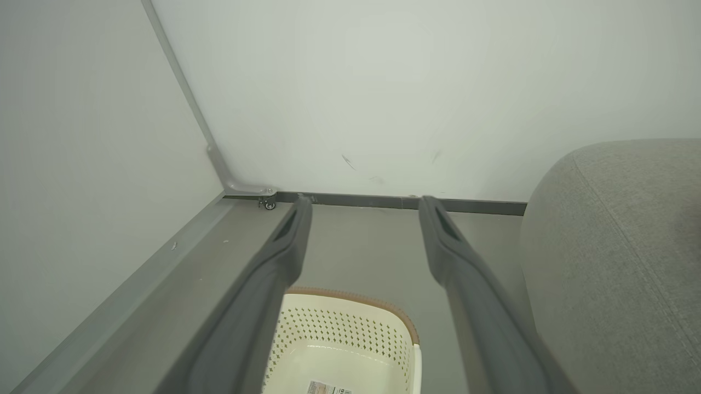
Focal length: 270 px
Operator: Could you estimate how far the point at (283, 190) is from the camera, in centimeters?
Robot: It's about 102.7 cm away.
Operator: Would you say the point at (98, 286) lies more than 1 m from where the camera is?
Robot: No.
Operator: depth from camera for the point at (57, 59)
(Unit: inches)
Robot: Roughly 21.9 in.
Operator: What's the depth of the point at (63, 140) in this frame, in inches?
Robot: Looks like 22.7 in.
